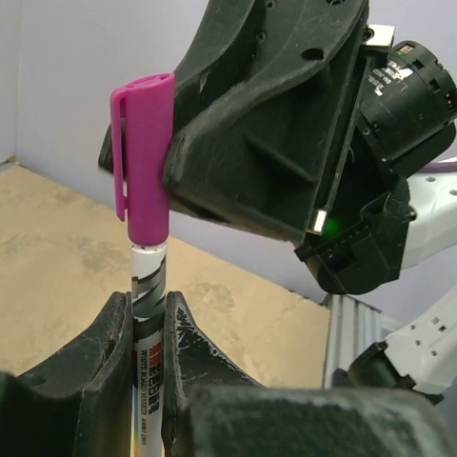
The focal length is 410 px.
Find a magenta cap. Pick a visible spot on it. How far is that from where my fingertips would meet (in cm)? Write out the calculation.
Where the fingertips would meet: at (153, 299), depth: about 14.8 cm
Magenta cap: at (143, 97), depth: about 9.2 cm
Ahead = object depth - fingertip depth = 9.2 - 14.8 = -5.6 cm
Right of the fingertips: about 0.1 cm
Down from the fingertips: about -5.4 cm
Total distance = sqrt(ahead^2 + right^2 + down^2) = sqrt((-5.6)^2 + 0.1^2 + (-5.4)^2) = 7.8 cm
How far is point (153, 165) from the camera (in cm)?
9.8
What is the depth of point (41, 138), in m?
0.875
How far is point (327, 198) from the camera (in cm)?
16.5
